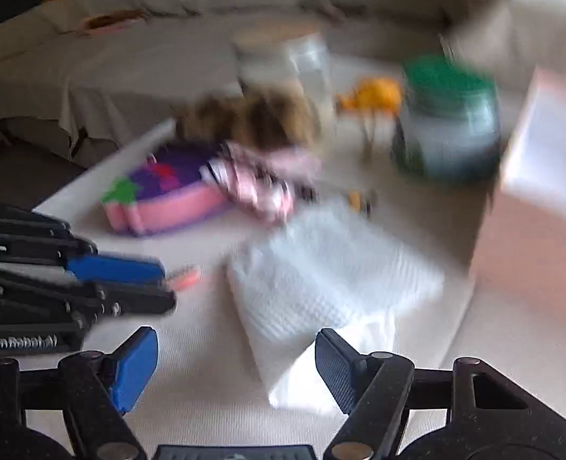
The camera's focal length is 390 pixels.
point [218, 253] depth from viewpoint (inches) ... 10.1
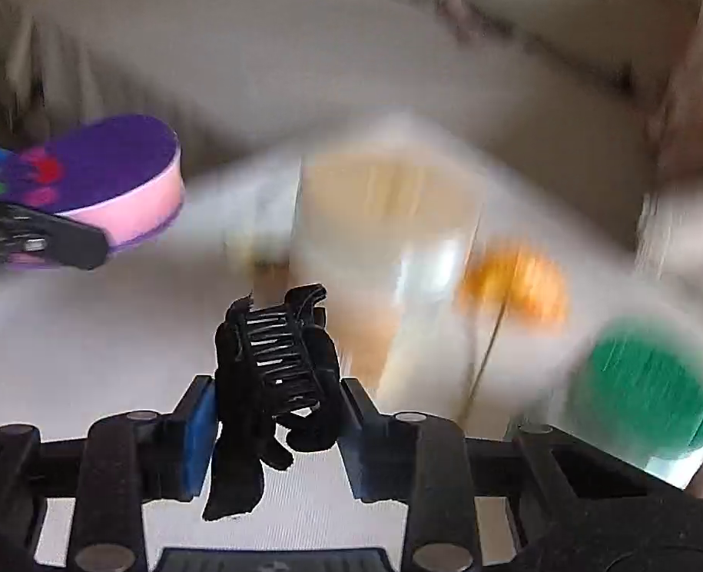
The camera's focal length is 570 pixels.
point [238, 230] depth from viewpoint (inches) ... 13.6
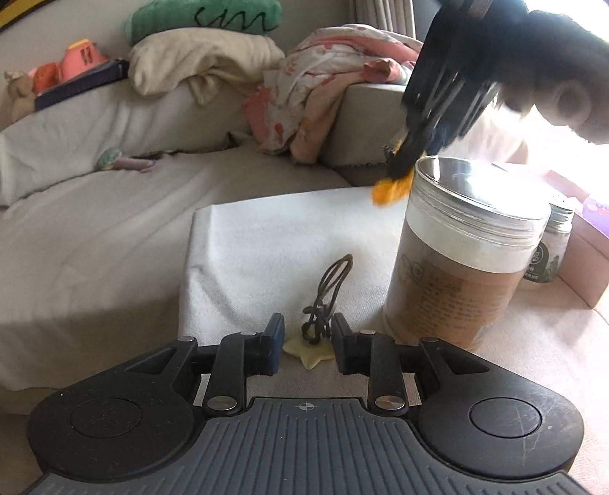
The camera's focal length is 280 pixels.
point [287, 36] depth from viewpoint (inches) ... 32.0
